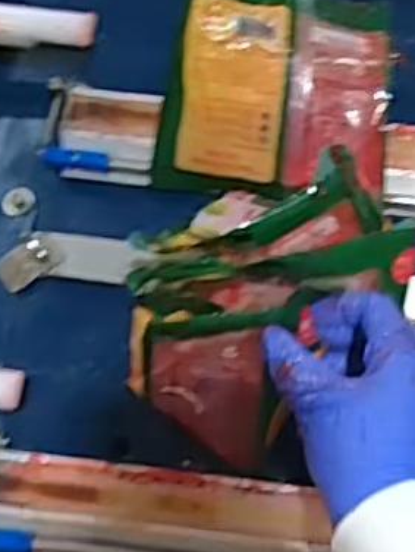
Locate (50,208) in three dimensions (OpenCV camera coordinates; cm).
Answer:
(-9.9, -4.2, 59.1)

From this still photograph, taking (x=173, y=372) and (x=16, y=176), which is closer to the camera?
(x=173, y=372)

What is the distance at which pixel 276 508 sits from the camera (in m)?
0.486

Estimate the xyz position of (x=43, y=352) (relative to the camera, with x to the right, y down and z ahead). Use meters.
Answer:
(-0.100, 0.047, 0.556)

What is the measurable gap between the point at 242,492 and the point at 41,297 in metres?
0.182

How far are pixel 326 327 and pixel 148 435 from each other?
133mm

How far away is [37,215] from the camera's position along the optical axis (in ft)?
1.940

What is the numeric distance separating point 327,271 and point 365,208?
0.047 metres

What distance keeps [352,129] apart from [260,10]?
8.6cm

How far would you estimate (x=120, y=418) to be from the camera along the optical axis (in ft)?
1.755

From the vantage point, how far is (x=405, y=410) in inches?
16.06

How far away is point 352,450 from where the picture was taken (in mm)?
402

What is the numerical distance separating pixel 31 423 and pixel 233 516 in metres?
0.138

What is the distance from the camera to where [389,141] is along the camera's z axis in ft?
1.840

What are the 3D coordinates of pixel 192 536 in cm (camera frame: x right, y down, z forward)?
(-0.8, 14.5, 48.6)

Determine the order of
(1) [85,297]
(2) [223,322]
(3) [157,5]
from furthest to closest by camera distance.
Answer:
(3) [157,5] > (1) [85,297] > (2) [223,322]

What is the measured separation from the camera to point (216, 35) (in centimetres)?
52.8

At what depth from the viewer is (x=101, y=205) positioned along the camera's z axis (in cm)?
58.8

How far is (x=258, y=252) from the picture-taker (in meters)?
0.468

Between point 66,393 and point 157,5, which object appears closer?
point 66,393

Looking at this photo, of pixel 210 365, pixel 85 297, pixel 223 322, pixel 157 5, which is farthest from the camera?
pixel 157 5

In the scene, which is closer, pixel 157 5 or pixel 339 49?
pixel 339 49

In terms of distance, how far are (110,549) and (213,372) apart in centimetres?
11.3
